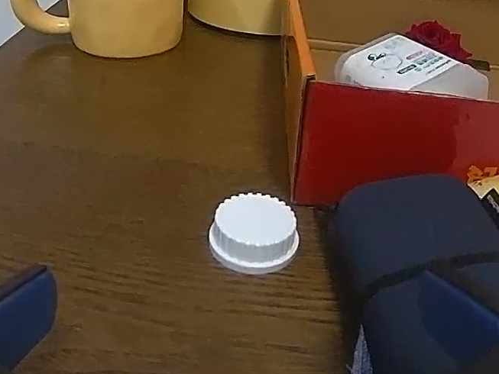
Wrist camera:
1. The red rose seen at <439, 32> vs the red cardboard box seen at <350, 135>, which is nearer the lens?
The closer one is the red cardboard box.
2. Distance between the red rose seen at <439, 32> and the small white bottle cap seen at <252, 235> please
Looks like 27.8 cm.
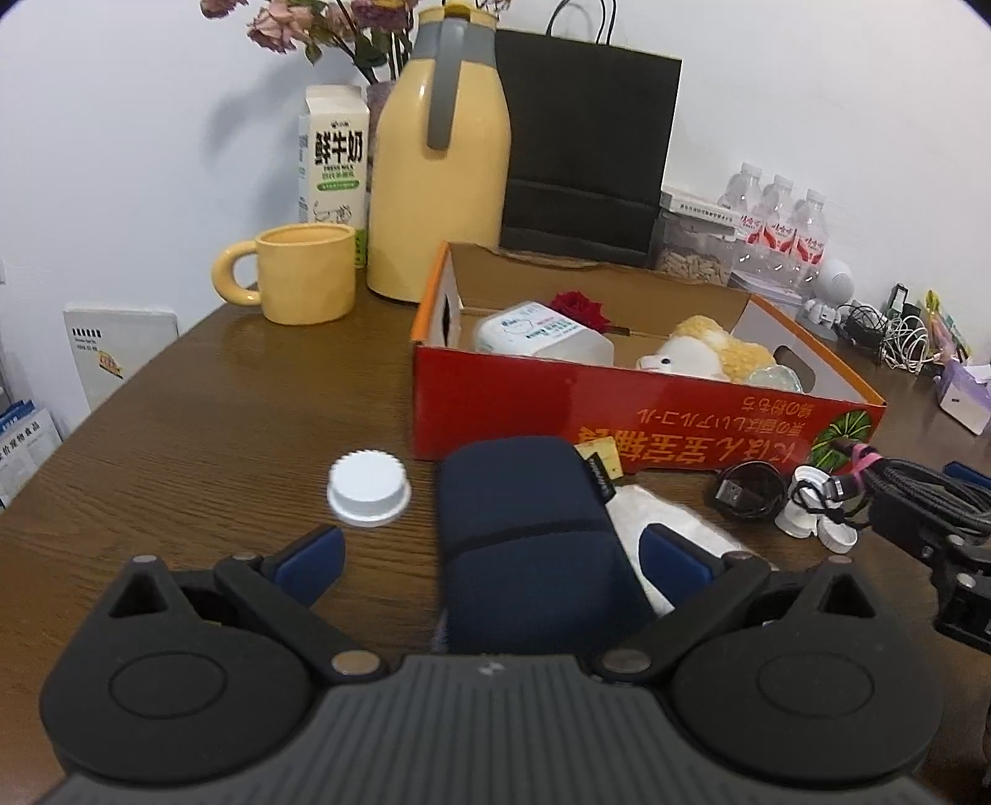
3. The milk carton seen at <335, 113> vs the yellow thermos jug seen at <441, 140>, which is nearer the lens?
The closer one is the yellow thermos jug.
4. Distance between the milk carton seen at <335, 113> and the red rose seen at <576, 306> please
Looks like 35.1 cm.
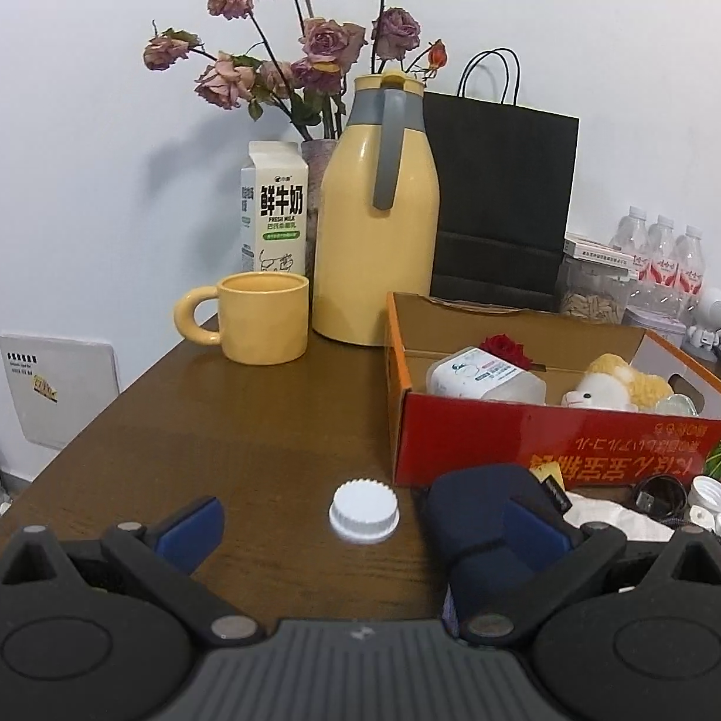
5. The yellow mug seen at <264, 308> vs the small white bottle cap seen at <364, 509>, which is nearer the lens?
The closer one is the small white bottle cap.
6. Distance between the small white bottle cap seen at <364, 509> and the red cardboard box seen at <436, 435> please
Looks like 6.2 cm.
